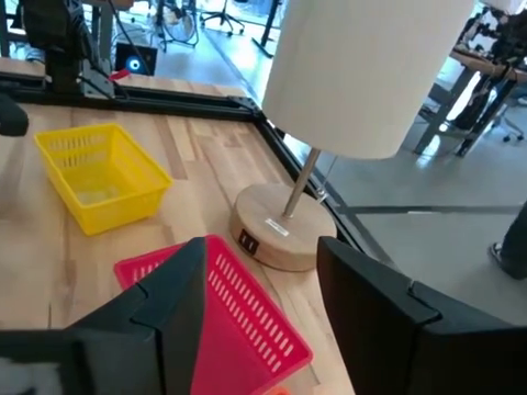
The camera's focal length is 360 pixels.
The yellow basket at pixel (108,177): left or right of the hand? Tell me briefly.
Hmm, left.
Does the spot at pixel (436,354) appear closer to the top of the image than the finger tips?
No.
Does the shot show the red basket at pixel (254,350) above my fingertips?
No.
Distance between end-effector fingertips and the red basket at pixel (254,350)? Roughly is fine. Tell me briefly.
26 cm away.
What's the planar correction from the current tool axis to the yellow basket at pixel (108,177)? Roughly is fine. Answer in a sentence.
It's 19 cm left and 9 cm down in the gripper's frame.
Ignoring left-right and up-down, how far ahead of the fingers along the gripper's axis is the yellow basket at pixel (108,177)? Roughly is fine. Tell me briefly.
Close to 37 cm.
